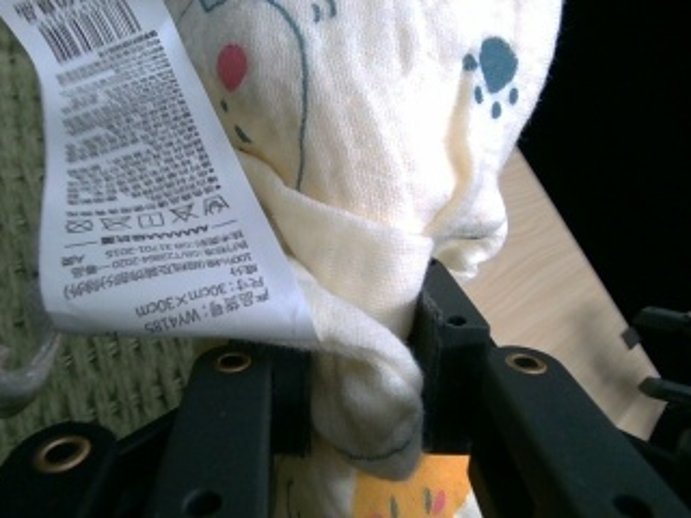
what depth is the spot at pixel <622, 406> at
Roughly 21.4 inches.

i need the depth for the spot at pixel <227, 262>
Roughly 2.9 inches.

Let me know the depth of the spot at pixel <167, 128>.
Roughly 3.1 inches.

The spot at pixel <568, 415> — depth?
Roughly 2.5 inches.

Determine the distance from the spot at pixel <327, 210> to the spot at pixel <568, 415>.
Roughly 1.8 inches.

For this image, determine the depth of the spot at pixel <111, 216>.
Roughly 2.9 inches.

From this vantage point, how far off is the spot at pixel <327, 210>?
Roughly 3.1 inches.

